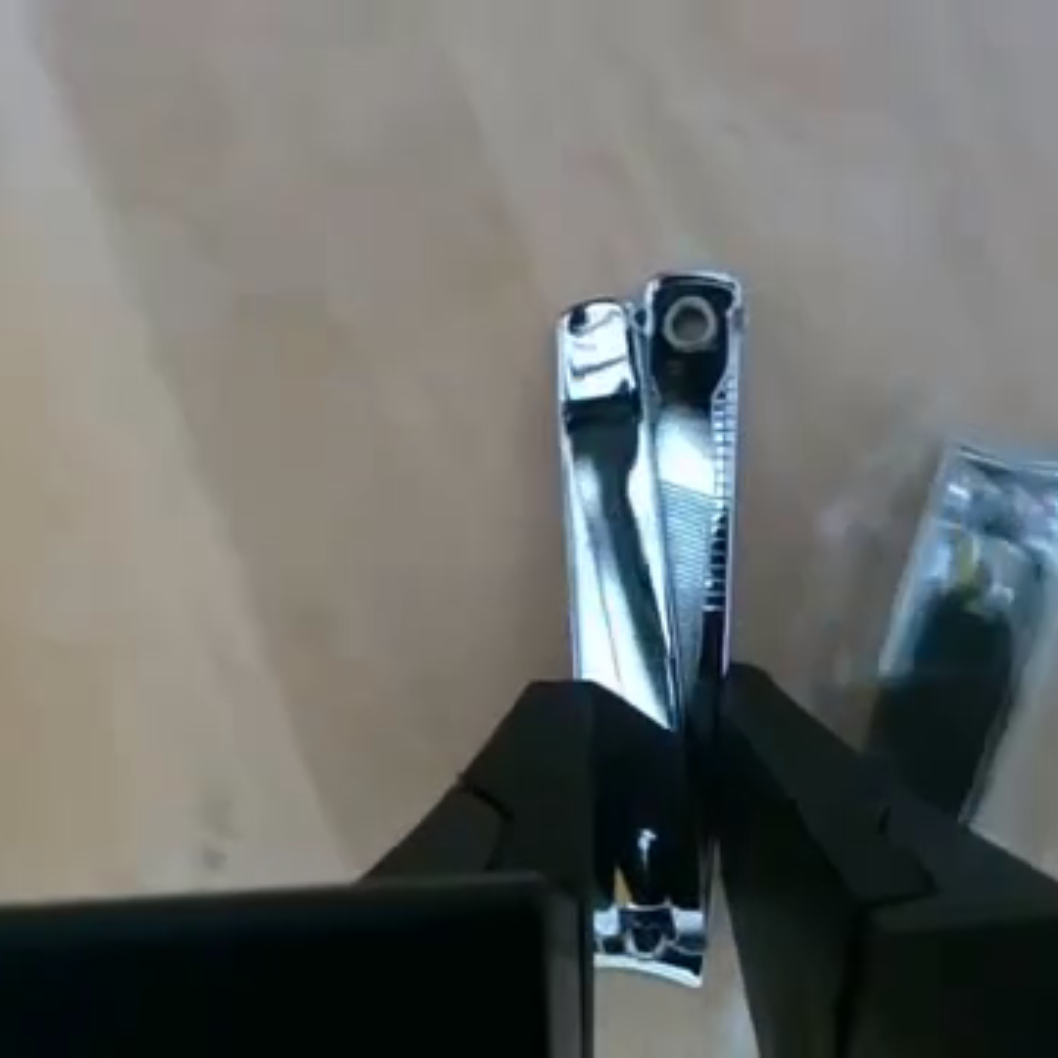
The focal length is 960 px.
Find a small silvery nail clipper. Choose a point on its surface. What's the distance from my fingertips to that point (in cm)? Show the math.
Where the fingertips would meet: at (657, 705), depth ~ 11.0 cm
Small silvery nail clipper: at (650, 351), depth ~ 8.6 cm
Forward = object depth - fingertip depth = 8.6 - 11.0 = -2.4 cm
Right of the fingertips ~ -0.3 cm
Down from the fingertips ~ -3.6 cm
Total distance = sqrt(forward**2 + right**2 + down**2) = sqrt((-2.4)**2 + (-0.3)**2 + (-3.6)**2) = 4.3 cm
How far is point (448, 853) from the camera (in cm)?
6.4
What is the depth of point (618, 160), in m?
0.08
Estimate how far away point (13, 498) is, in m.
0.09
